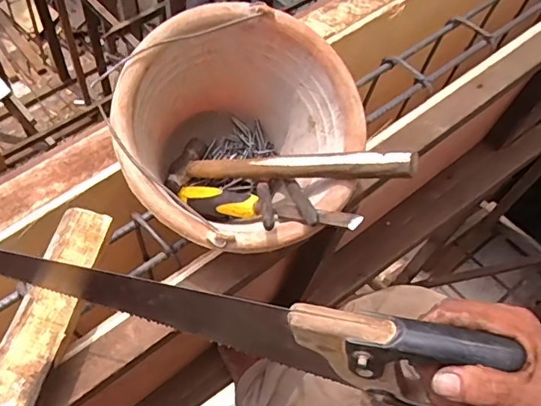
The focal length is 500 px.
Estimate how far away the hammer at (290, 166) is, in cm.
53.4
